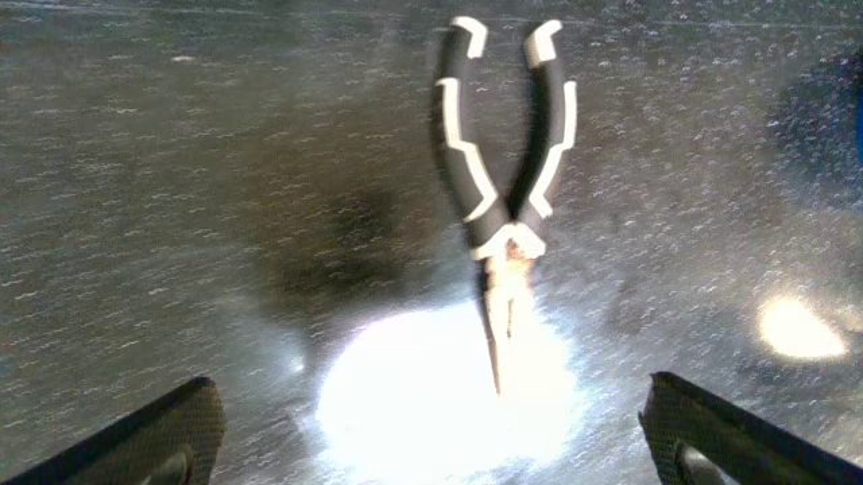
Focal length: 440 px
> would 4.5 centimetres of forward travel leave the gripper short of the pliers
Yes
> Tell me if the pliers is further right than the fingers.
Yes
